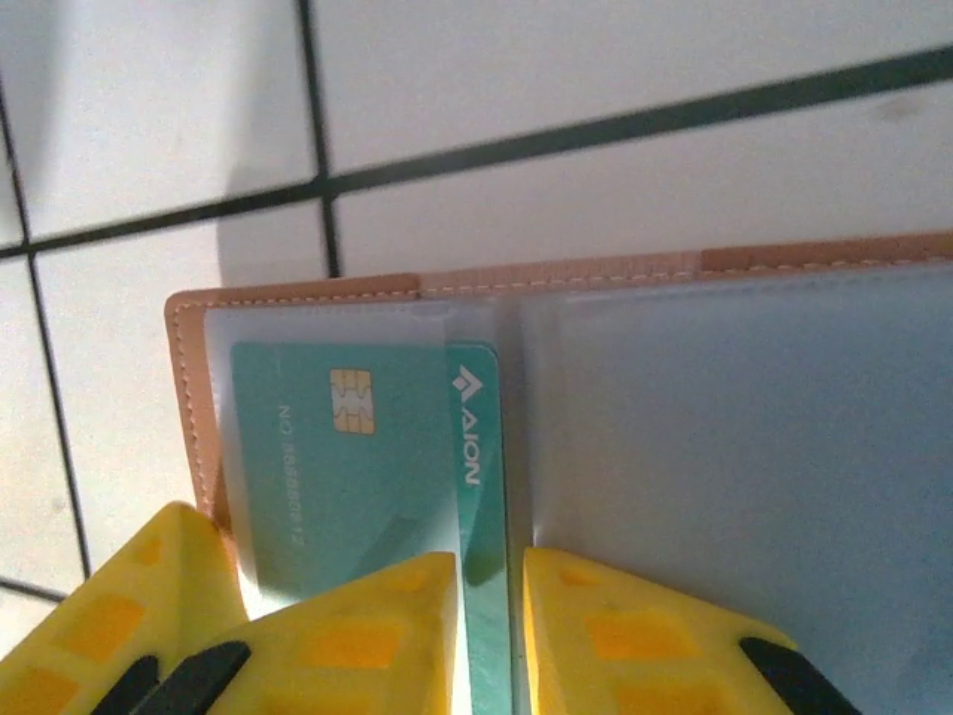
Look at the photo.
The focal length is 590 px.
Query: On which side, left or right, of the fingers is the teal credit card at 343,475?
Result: Left.
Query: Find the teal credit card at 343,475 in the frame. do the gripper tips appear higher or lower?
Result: Lower.
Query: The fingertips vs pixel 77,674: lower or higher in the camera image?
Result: Higher.
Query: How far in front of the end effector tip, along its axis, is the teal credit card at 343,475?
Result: 15mm.
